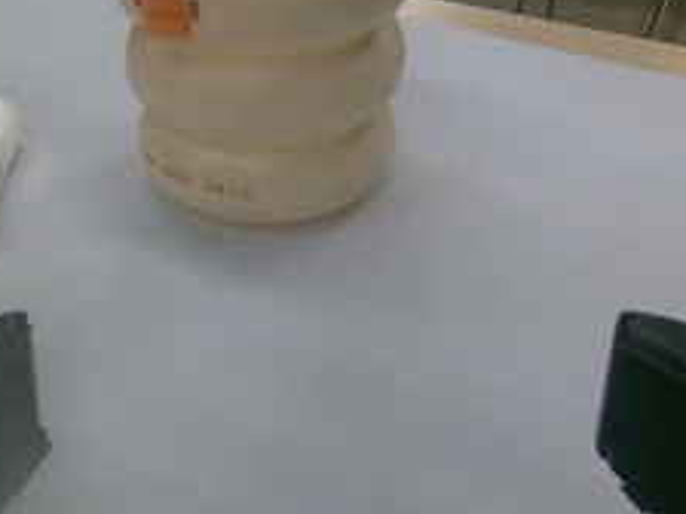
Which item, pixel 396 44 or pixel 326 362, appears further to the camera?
pixel 396 44

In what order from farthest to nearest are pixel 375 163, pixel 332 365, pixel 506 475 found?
pixel 375 163, pixel 332 365, pixel 506 475

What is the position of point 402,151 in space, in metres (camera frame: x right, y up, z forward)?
(0.025, 0.046, 0.299)

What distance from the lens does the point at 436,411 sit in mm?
188

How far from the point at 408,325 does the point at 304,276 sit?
40mm

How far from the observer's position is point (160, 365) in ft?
0.638

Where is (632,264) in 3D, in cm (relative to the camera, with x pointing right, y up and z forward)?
(9.9, -0.3, 24.5)

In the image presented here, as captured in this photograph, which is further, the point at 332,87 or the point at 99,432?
the point at 332,87

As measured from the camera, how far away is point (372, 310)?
219mm

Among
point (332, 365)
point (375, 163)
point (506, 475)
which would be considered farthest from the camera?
point (375, 163)

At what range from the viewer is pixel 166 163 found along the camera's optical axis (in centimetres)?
23.8

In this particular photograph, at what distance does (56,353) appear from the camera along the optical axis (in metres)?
0.195

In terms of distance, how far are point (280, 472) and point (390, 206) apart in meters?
0.127

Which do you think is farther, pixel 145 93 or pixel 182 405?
pixel 145 93

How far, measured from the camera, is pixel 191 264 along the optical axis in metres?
0.232

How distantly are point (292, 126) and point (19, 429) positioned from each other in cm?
15.6

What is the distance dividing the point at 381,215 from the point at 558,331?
3.12 inches

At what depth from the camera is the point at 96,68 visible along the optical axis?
0.356 meters

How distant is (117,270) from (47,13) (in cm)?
27.5

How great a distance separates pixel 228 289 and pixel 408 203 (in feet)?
0.275

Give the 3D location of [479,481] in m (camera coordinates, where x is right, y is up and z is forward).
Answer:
(0.034, -0.058, 0.172)

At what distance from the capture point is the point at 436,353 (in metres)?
0.206

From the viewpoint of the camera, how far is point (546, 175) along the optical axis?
0.288 m
